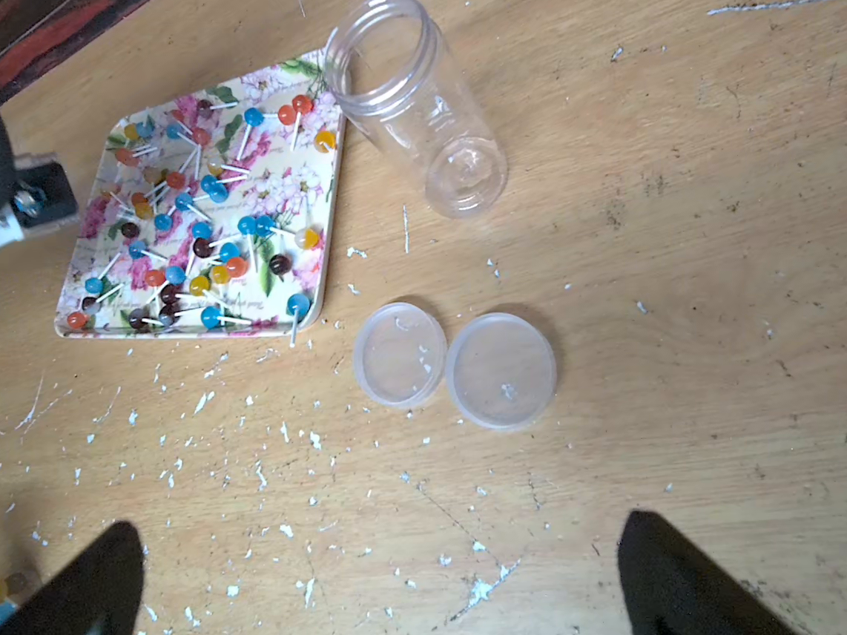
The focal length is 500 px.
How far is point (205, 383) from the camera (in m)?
0.360
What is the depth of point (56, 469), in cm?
41.0
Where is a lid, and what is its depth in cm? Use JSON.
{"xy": [500, 355], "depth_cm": 26.2}
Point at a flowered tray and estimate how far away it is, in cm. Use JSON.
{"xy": [262, 170], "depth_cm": 39.6}
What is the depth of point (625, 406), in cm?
22.8
